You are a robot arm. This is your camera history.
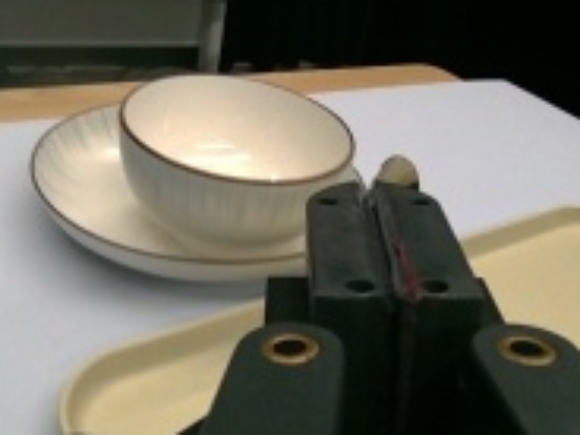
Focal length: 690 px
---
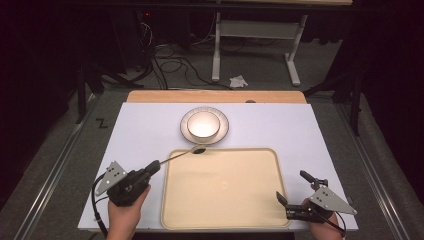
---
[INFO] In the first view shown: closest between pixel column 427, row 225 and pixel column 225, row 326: pixel column 427, row 225
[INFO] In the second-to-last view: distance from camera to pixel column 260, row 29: 214.6 cm
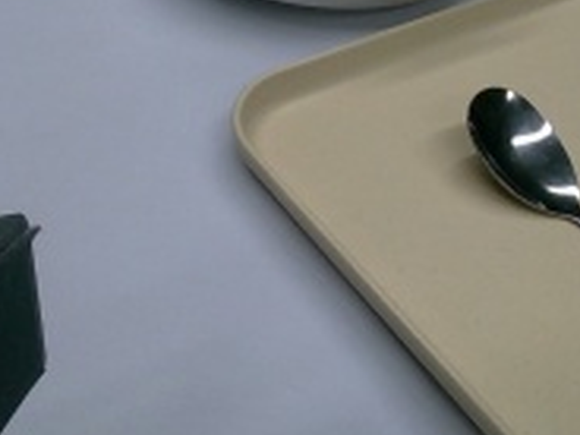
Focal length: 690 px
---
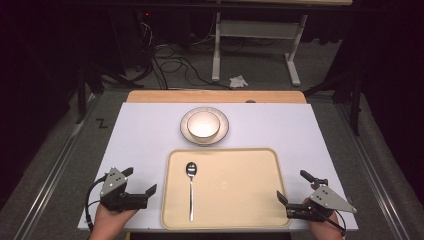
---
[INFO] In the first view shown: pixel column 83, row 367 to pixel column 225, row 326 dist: 6.5 cm
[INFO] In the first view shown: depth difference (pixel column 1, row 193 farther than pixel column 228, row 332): 7.4 cm
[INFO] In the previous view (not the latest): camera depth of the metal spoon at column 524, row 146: 23.4 cm
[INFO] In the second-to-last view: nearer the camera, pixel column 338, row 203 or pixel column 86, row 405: pixel column 86, row 405
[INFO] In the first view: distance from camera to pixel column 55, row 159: 37.6 cm
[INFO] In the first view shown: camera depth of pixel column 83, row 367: 26.5 cm
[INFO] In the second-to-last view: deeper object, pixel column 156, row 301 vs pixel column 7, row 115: pixel column 7, row 115
